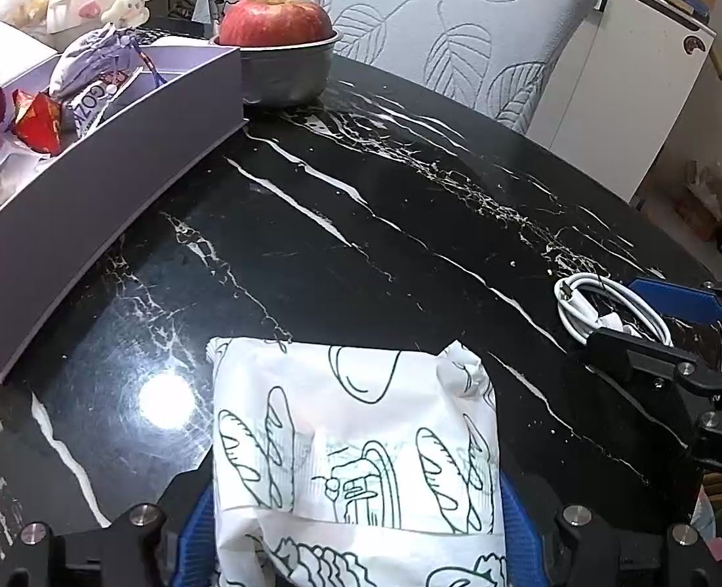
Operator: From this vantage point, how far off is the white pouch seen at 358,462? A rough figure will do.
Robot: The white pouch seen at 358,462 sits about 9 centimetres away.
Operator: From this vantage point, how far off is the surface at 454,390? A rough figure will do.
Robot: Depth: 10 centimetres.
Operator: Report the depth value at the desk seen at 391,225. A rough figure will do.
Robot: About 20 centimetres from the camera.
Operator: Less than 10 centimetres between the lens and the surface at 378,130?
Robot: No
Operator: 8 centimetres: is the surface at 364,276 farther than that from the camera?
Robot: Yes
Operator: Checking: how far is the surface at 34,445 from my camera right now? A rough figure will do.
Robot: Roughly 11 centimetres.
